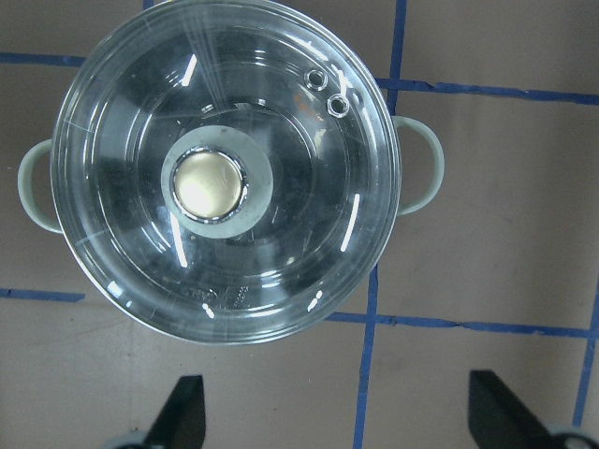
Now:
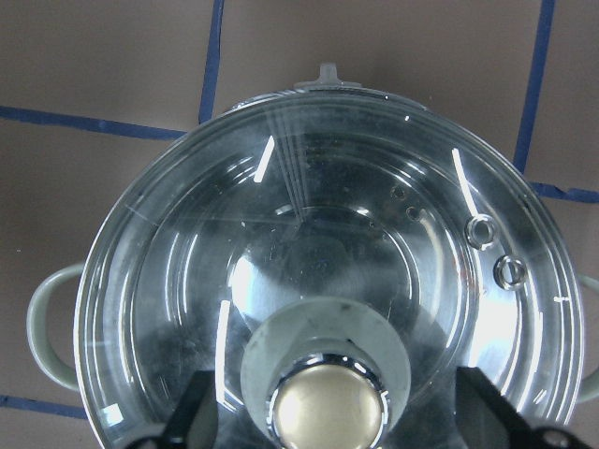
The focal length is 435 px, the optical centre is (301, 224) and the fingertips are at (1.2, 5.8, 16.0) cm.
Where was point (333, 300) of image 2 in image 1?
[216, 127]
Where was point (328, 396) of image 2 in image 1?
[206, 171]
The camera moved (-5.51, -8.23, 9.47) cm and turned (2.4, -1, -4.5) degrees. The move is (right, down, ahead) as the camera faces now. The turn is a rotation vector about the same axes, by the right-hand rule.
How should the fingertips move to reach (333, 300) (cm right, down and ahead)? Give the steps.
Same point in image 1: (216, 127)
Lens distortion: small
Corrected for the turn = (216, 127) rotated by (-2.4, 1, 4.5) degrees = (232, 140)
Shift in y = 140 - 300 = -160 px
Pixels from centre = 140 - 224 = -84 px
Depth = (focal length * move down - pixels from centre * move ahead) / shift = (435 * (-8.23) - (-84) * 9.47) / (-160) = (-3580.05 - (-795.48)) / (-160) = -2784.57 / (-160) = 17.4 cm
Right of the camera = (x - centre x) * depth / focal length = (333 - 301) * 17.4 / 435 = 1.3 cm
Down from the camera = (y - centre y) * depth / focal length = (300 - 224) * 17.4 / 435 = 3.0 cm
Offset = (right, down, depth) - fingertips = (1.3, 3.0, 17.4) - (1.2, 5.8, 16.0) = (0.1, -2.8, 1.4) cm
Between the fingers? no
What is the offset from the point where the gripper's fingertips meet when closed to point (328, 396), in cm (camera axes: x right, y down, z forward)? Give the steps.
Same point in image 1: (206, 171)
Lens distortion: small
Corrected for the turn = (206, 171) rotated by (-2.4, 1, 4.5) degrees = (218, 183)
Shift in y = 183 - 396 = -213 px
Pixels from centre = 183 - 224 = -41 px
Depth = (focal length * move down - pixels from centre * move ahead) / shift = (435 * (-8.23) - (-41) * 9.47) / (-213) = (-3580.05 - (-388.27)) / (-213) = -3191.78 / (-213) = 15.0 cm
Right of the camera = (x - centre x) * depth / focal length = (328 - 301) * 15.0 / 435 = 0.9 cm
Down from the camera = (y - centre y) * depth / focal length = (396 - 224) * 15.0 / 435 = 5.9 cm
Offset = (right, down, depth) - fingertips = (0.9, 5.9, 15.0) - (1.2, 5.8, 16.0) = (-0.3, 0.1, -1.0) cm
Between the fingers? yes
